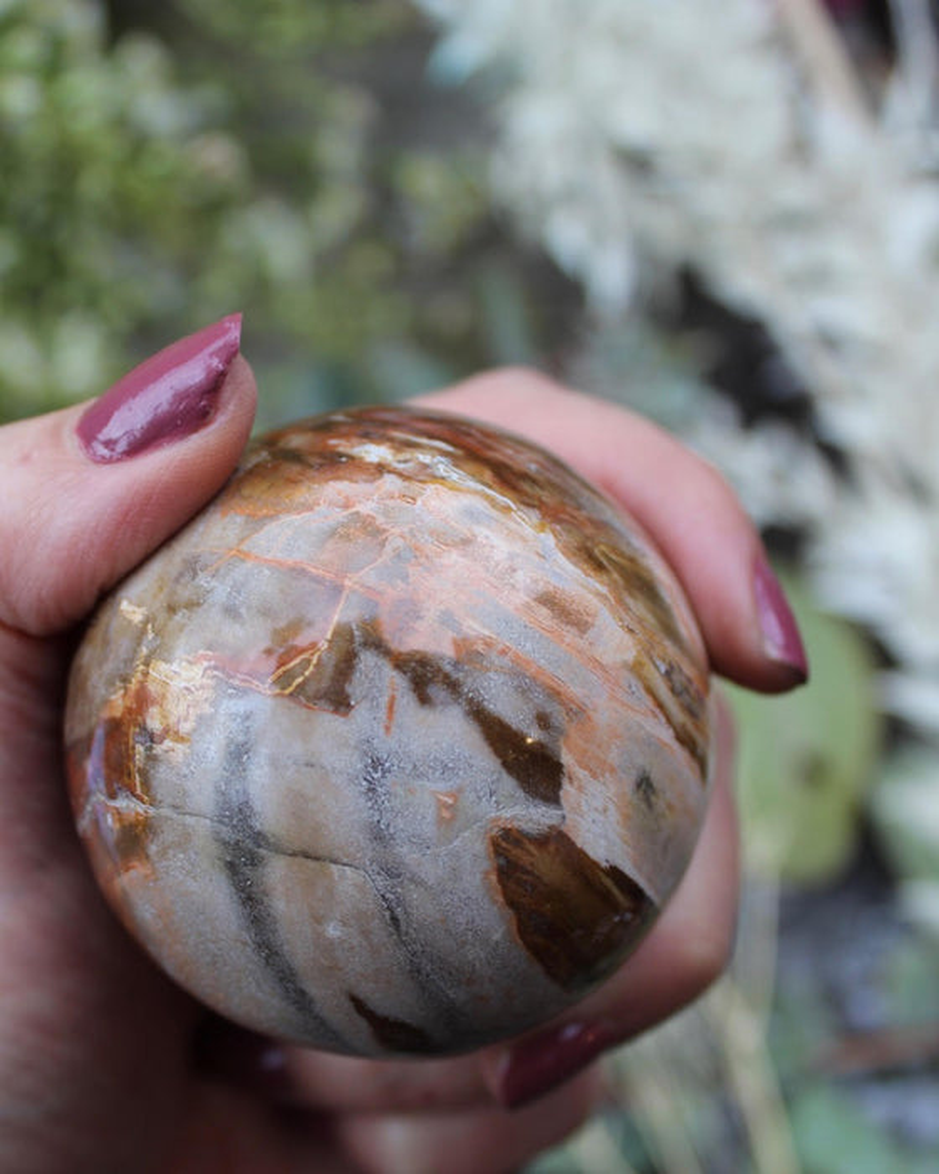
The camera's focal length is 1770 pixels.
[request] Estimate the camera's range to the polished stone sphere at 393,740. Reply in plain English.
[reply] In this image, the depth of the polished stone sphere at 393,740 is roughly 0.162m.
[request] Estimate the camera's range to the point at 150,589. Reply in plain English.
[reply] In this image, the depth of the point at 150,589 is roughly 0.175m.
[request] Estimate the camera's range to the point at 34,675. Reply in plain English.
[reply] In this image, the depth of the point at 34,675 is roughly 0.206m.
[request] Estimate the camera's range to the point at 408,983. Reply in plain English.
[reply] In this image, the depth of the point at 408,983 is roughly 0.169m.
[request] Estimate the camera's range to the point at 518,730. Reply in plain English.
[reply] In this image, the depth of the point at 518,730 is roughly 0.165m.
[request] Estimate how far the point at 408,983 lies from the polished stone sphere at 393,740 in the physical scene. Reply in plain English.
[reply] The estimated distance from the point at 408,983 to the polished stone sphere at 393,740 is 0.025m.
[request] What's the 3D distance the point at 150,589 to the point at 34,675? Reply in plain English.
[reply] A straight line from the point at 150,589 to the point at 34,675 would be 0.039m long.
